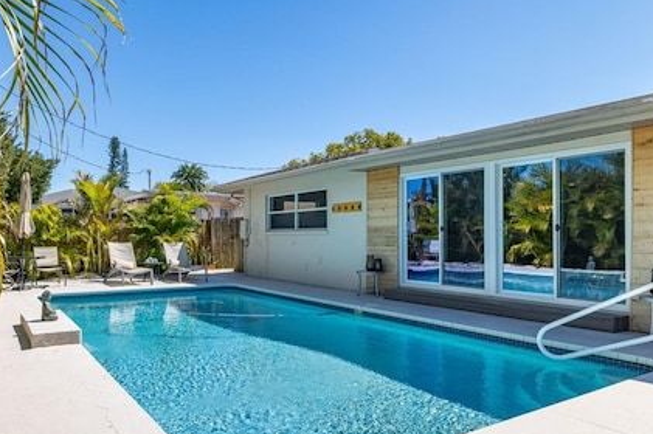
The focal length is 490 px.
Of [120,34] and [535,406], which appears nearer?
[120,34]

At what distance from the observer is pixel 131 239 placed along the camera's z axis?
15023 mm

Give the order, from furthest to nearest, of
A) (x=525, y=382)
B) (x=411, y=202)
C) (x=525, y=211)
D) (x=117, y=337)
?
1. (x=411, y=202)
2. (x=525, y=211)
3. (x=117, y=337)
4. (x=525, y=382)

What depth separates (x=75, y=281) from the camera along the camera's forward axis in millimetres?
13206

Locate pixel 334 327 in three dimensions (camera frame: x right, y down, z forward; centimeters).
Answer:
(11, 198, 866)

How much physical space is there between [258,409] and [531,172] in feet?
21.8

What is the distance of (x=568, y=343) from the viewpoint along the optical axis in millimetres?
6685

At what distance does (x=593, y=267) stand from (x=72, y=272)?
13293 millimetres

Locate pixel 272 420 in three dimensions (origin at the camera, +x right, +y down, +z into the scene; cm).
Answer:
(-52, 192, 447)

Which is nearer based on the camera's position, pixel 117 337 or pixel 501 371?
pixel 501 371

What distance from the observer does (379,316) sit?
9.18m

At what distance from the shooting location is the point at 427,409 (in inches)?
191

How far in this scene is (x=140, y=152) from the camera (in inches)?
1218

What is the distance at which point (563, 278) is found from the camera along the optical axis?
856cm

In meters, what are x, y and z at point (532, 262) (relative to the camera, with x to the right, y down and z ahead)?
(3.55, 0.82, 8.96)

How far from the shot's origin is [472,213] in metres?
9.88

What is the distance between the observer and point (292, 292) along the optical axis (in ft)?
38.3

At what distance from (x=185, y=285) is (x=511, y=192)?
8.13 metres

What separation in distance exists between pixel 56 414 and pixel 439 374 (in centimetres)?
428

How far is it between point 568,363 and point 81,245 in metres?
13.5

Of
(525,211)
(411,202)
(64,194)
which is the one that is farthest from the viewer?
(64,194)

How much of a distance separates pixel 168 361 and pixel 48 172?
25.5 meters

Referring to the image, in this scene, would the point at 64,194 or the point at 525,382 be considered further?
the point at 64,194
